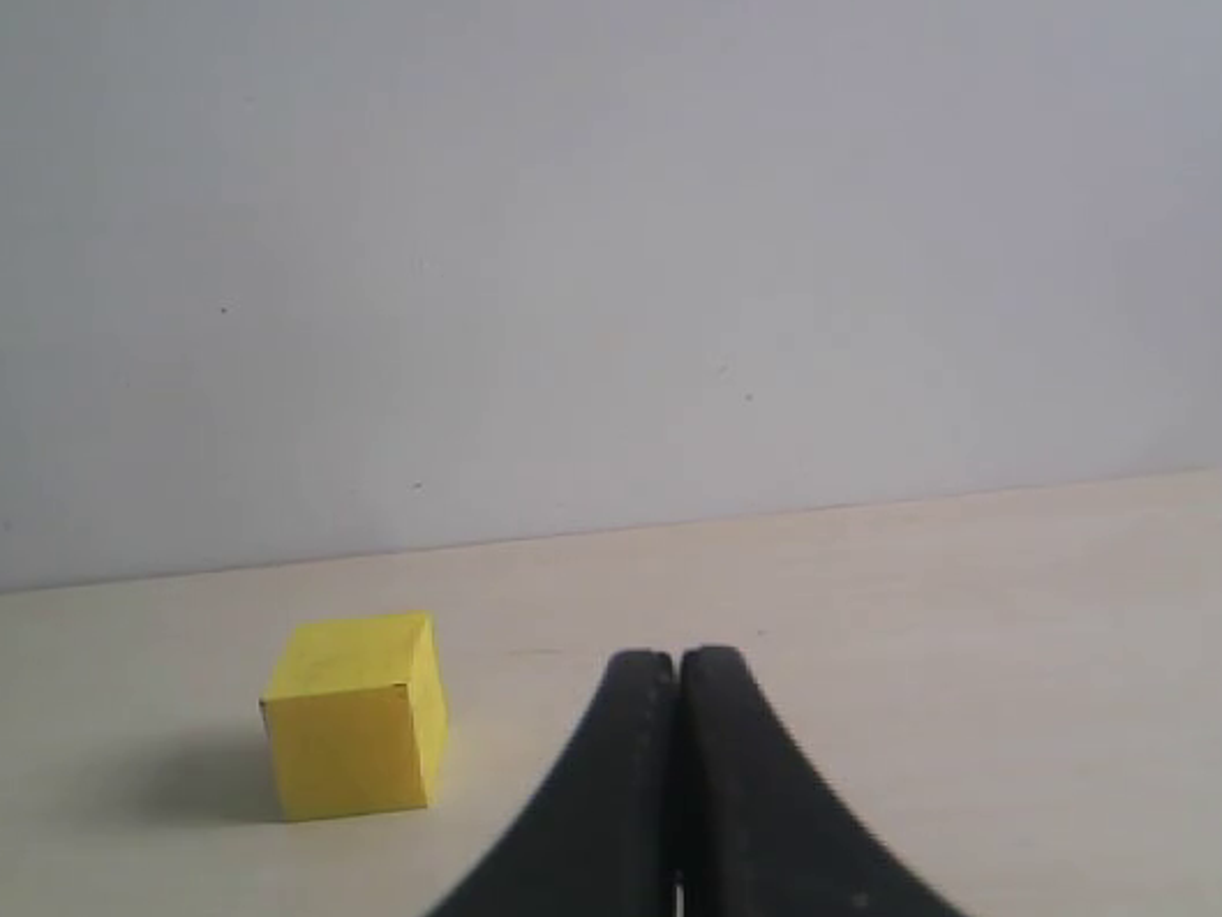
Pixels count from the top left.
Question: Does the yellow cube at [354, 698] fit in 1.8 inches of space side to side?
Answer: No

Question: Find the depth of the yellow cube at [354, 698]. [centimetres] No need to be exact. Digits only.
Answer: 42

